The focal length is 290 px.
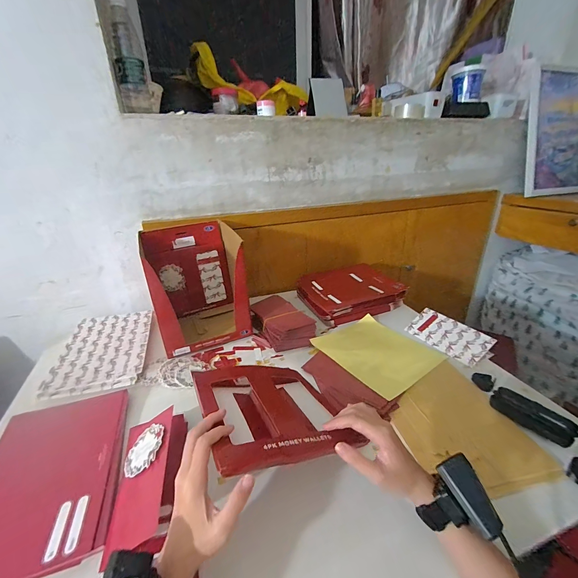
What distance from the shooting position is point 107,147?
67.1cm

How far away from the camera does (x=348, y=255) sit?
1040 millimetres

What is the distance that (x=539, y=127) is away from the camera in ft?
3.631

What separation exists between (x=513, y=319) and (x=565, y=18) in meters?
1.075

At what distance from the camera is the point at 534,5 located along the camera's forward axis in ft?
3.536

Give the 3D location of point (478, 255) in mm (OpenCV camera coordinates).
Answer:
(817, -143, 1242)

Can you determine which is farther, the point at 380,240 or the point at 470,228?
the point at 470,228

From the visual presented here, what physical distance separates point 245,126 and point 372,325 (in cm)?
61.4

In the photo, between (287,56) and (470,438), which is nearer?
(470,438)

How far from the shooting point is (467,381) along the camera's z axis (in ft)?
1.825

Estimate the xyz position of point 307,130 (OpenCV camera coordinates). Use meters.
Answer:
(0.051, -0.447, 0.812)

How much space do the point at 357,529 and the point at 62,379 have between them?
1.919 feet

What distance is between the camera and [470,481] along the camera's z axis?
1.000 ft

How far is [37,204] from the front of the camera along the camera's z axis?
0.649 m

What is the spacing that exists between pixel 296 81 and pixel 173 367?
134.2cm

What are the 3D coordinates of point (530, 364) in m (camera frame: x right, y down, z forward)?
(0.998, 0.311, 1.194)

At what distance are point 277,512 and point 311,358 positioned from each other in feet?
0.942

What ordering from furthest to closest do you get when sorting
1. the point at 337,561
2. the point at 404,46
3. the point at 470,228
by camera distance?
the point at 404,46
the point at 470,228
the point at 337,561

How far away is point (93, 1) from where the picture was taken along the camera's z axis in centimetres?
57.3

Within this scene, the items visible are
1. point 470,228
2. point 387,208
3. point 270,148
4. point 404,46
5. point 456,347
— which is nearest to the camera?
point 456,347

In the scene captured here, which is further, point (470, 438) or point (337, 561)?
point (470, 438)

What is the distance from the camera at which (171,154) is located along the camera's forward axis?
710 mm

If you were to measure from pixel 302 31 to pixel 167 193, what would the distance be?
1052mm
